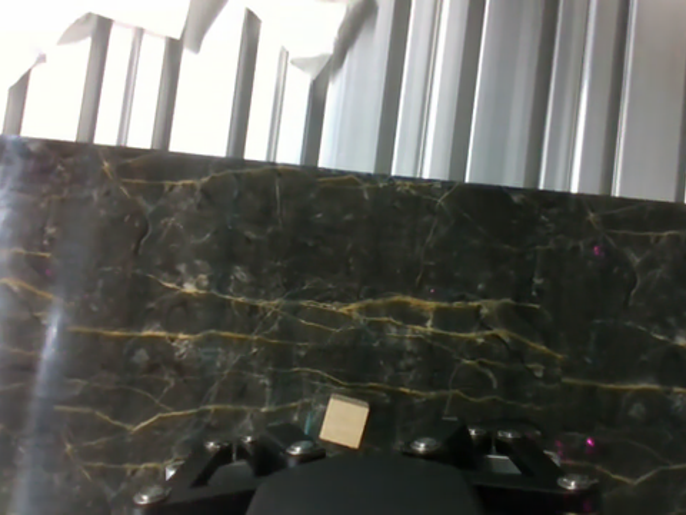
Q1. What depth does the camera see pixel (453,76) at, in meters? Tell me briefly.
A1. In camera coordinates, pixel (453,76) has a depth of 0.345 m.

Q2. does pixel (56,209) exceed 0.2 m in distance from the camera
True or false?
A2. true

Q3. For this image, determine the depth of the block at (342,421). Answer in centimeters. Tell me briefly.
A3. Measured from the camera, the block at (342,421) is 31.9 cm away.

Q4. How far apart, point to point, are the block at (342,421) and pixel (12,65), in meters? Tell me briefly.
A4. Pixel (12,65) lies at a distance from the block at (342,421) of about 0.257 m.

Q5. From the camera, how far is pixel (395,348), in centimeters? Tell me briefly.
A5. Relative to the camera, pixel (395,348) sits at a depth of 33.6 cm.

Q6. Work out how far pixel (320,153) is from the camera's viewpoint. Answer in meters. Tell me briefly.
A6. From the viewpoint of this photo, pixel (320,153) is 0.345 m away.

